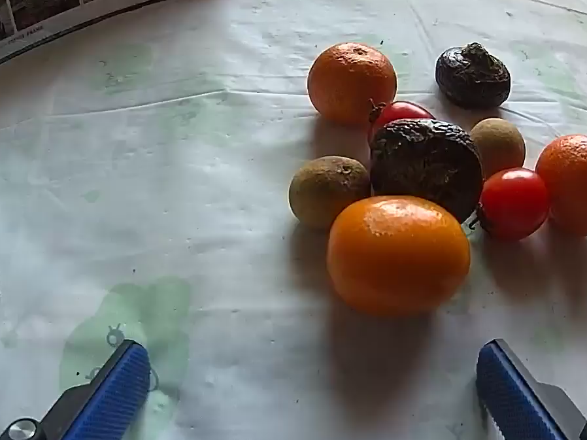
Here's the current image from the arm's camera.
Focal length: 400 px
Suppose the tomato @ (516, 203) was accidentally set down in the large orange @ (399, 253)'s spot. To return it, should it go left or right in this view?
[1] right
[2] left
[1]
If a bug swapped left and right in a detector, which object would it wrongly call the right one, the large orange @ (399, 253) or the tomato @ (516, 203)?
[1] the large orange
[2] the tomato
[1]
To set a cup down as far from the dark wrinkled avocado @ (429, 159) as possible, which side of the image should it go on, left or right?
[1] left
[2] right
[1]
